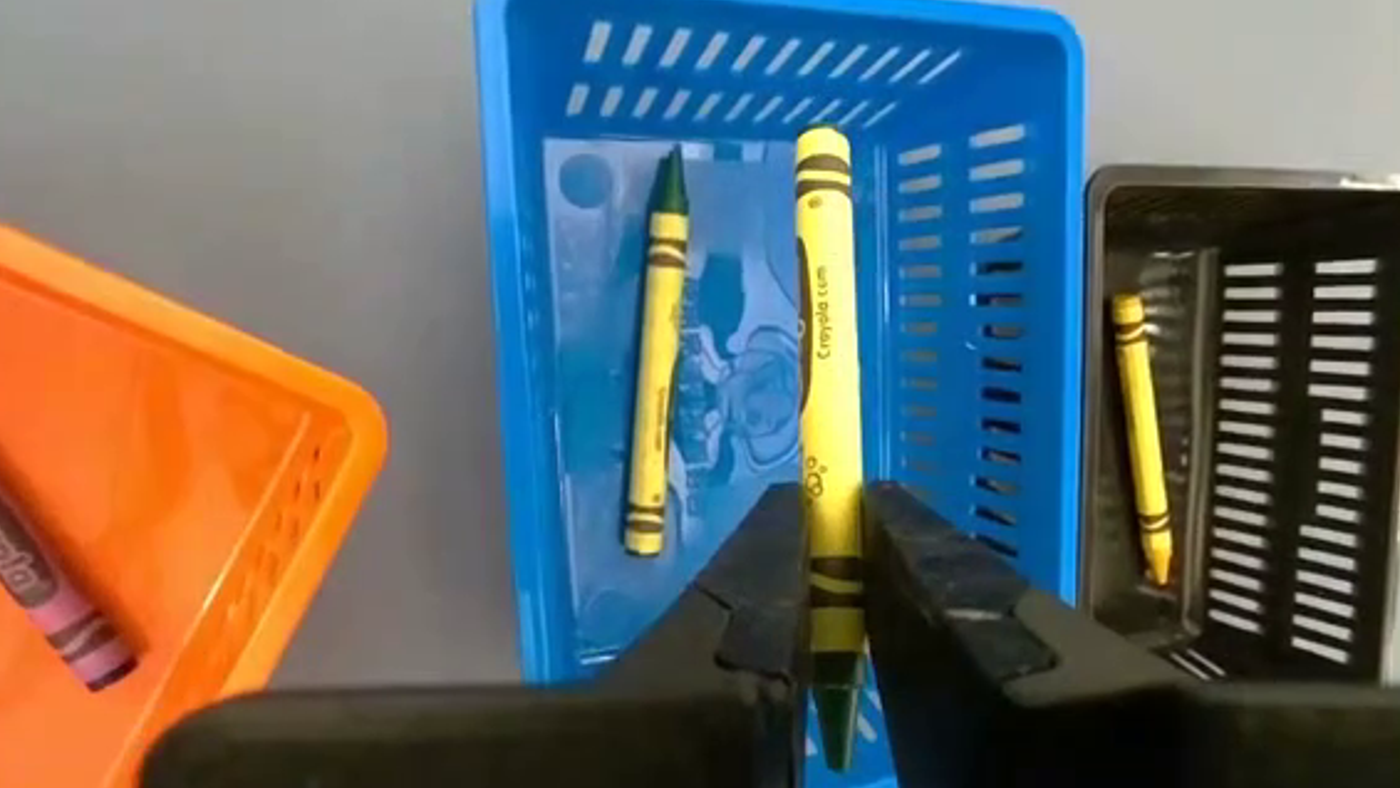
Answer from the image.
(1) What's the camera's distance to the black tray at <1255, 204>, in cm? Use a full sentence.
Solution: The depth of the black tray at <1255, 204> is 20.0 centimeters.
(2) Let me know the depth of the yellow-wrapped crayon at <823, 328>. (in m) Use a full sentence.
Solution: The camera is separated from the yellow-wrapped crayon at <823, 328> by 0.110 meters.
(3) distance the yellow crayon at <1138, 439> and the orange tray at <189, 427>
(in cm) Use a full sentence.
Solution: The real-world distance between the yellow crayon at <1138, 439> and the orange tray at <189, 427> is approximately 23.9 centimeters.
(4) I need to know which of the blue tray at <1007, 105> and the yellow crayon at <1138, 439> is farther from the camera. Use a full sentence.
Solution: Checking the blue tray at <1007, 105> against the yellow crayon at <1138, 439>, the farther from the camera turns out to be the yellow crayon.
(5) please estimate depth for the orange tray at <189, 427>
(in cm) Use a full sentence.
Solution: Seen from the camera, the orange tray at <189, 427> lies at a depth of 15.7 centimeters.
